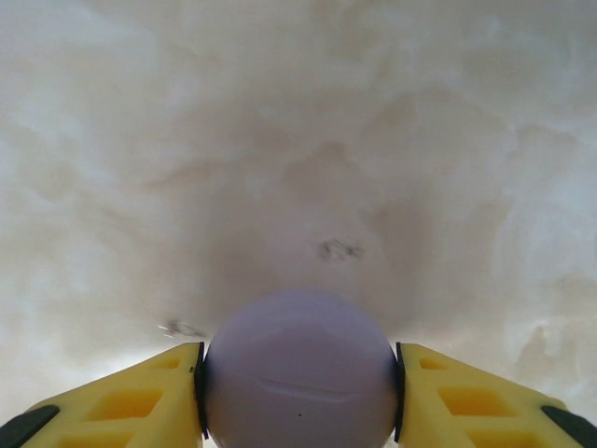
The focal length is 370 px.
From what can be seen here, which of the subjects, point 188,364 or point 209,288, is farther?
point 209,288

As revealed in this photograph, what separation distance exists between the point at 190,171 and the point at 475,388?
0.087 metres

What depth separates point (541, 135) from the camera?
108 millimetres

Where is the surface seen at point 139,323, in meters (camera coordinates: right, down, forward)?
(-0.049, 0.029, 0.111)

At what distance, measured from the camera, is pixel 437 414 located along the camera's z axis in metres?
0.060

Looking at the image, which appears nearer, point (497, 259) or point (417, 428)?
point (417, 428)

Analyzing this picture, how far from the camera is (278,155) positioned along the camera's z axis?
0.105 metres

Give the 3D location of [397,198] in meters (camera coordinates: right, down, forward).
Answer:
(0.029, -0.009, 0.109)

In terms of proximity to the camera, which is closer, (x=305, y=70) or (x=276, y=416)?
(x=276, y=416)

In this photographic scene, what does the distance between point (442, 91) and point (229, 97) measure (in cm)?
6.1

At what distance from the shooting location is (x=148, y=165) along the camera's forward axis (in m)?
0.104

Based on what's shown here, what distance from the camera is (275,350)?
0.266 ft

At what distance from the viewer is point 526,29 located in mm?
103

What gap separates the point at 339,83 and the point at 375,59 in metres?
0.012

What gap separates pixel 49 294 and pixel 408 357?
0.338ft

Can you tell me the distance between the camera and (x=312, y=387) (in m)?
0.081

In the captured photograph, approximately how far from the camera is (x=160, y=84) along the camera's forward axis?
0.330 ft
